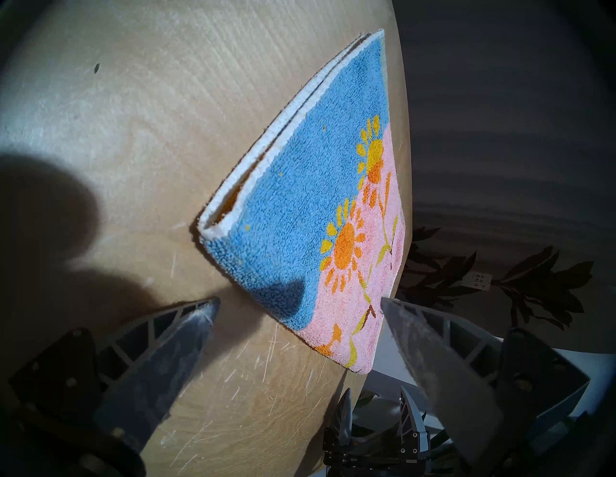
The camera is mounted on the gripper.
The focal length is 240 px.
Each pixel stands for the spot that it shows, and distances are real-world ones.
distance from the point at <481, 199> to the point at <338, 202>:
1.108 metres
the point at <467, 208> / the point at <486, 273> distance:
0.318 metres
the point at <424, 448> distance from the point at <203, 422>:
0.254 metres
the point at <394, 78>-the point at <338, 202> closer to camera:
the point at <338, 202>
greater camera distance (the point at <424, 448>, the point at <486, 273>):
the point at <486, 273>
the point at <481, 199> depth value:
0.974 metres
